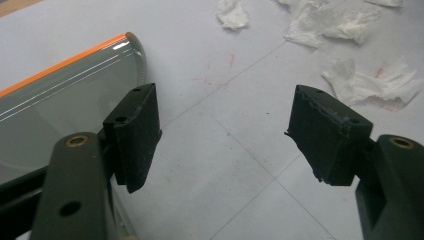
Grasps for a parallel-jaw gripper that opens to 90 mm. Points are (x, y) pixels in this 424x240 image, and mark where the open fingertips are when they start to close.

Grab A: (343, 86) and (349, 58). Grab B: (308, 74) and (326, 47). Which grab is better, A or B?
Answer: A

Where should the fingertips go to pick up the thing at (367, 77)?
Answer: [[338, 88], [357, 59]]

